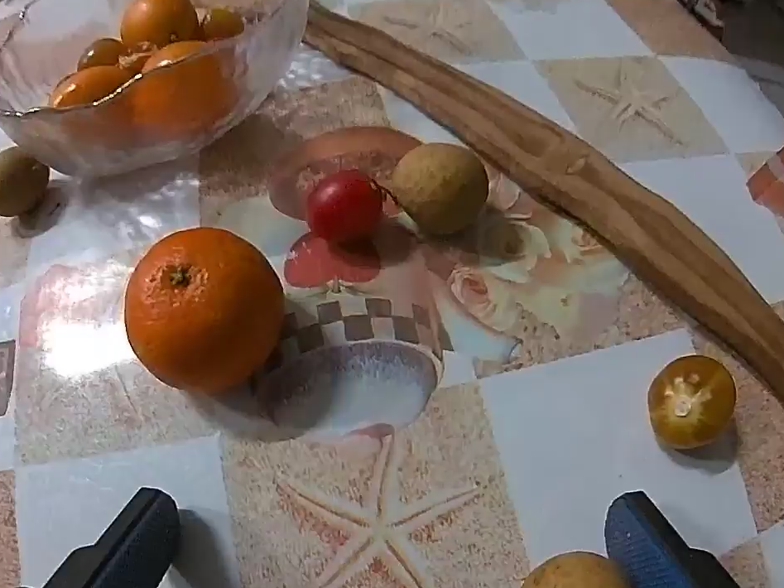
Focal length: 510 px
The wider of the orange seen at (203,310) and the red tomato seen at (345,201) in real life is the orange.
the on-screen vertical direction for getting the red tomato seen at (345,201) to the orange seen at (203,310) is down
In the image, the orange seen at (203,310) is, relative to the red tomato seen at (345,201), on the left.
